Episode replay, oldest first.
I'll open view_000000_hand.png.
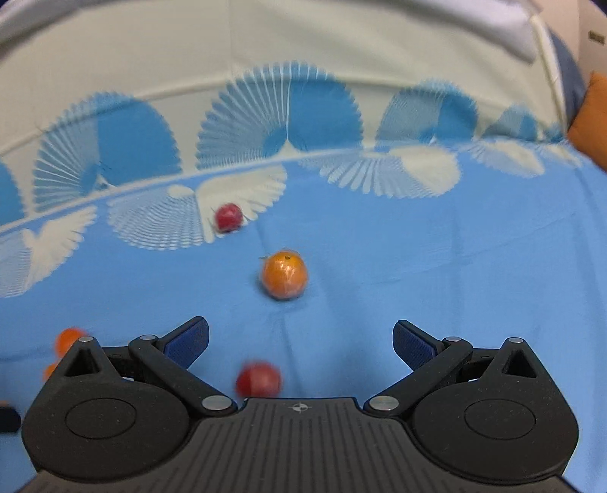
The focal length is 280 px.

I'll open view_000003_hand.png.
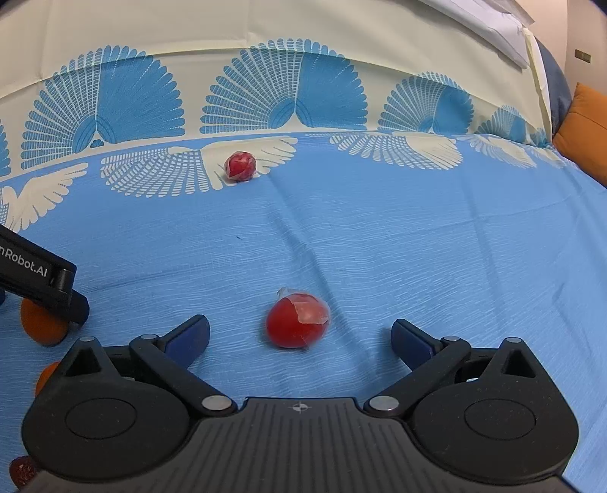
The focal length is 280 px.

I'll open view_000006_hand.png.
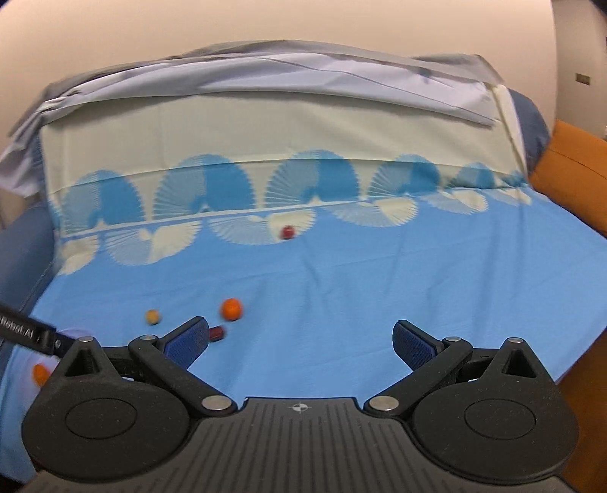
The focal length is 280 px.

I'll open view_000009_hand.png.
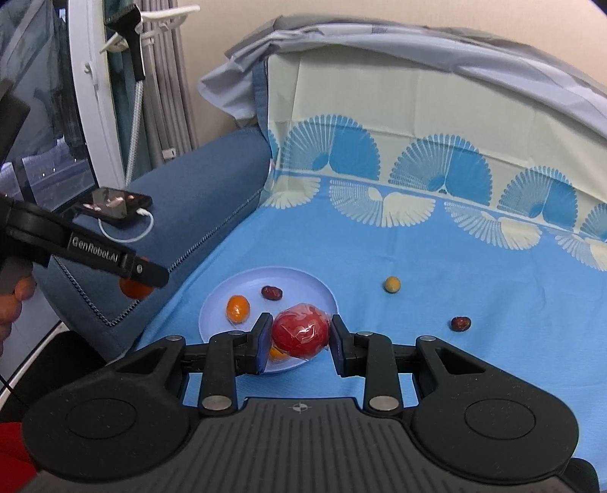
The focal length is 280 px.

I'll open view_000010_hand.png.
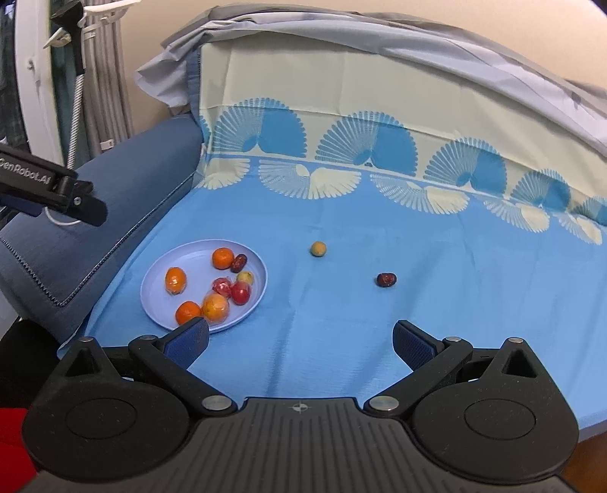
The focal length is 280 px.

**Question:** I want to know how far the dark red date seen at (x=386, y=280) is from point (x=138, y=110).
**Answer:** 45.4 inches

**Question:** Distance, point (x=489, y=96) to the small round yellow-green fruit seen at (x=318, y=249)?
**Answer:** 25.6 inches

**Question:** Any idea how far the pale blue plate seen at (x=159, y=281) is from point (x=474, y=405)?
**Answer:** 18.0 inches

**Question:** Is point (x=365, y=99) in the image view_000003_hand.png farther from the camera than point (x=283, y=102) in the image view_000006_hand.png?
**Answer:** no

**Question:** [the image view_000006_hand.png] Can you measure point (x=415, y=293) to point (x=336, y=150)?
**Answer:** 18.0 inches

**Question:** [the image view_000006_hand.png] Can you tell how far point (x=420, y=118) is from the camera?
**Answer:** 29.7 inches

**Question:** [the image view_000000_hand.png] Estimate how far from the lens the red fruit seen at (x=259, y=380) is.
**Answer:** 6.6 inches

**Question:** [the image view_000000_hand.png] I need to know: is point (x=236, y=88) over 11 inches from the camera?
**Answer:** yes

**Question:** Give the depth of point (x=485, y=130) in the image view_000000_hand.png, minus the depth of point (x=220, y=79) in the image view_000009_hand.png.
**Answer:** -7.3 inches

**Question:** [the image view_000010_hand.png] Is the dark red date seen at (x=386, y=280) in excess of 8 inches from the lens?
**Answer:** yes

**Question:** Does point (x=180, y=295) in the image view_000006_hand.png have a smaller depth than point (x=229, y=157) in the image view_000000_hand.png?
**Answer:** no

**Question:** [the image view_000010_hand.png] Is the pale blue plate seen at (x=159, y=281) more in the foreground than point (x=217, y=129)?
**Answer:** yes

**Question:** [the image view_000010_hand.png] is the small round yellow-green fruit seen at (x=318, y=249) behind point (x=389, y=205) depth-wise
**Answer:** no

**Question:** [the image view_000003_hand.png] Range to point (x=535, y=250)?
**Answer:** 8.4 inches

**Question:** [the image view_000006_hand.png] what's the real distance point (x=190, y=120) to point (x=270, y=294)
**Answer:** 19.1 inches

